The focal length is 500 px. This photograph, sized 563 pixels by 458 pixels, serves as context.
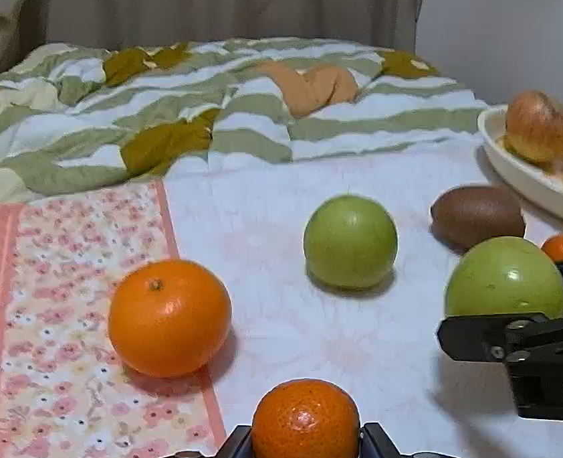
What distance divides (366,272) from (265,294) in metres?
0.057

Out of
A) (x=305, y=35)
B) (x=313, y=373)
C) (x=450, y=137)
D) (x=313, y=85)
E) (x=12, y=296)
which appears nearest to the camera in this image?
(x=313, y=373)

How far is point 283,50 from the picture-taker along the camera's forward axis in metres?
1.258

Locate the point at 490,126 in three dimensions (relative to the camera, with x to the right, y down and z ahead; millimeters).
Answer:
(192, -103, 436)

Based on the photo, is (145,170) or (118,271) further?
(145,170)

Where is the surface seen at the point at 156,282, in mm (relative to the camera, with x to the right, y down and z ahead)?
(-55, 23, 217)

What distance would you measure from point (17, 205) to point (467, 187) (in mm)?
321

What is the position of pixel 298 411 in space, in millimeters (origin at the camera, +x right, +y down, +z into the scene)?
(4, 50, 130)

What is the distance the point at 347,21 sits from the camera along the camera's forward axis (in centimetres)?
153.7

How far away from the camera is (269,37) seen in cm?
136.4

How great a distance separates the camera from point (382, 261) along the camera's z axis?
26.9cm

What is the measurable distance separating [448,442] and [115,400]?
6.16 inches

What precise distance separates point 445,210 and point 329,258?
0.314 ft

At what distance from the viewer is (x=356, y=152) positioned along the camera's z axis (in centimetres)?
83.0

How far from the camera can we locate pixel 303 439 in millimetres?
126

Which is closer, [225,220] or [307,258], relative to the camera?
[307,258]

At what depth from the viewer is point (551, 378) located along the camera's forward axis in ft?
0.389

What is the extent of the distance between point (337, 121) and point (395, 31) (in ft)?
2.449

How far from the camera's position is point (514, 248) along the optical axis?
0.196m

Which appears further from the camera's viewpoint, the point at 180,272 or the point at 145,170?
the point at 145,170

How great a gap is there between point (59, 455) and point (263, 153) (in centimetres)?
56.4

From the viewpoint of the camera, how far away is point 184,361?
0.695 feet

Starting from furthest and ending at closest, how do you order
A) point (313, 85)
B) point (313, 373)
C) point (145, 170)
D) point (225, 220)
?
1. point (313, 85)
2. point (145, 170)
3. point (225, 220)
4. point (313, 373)
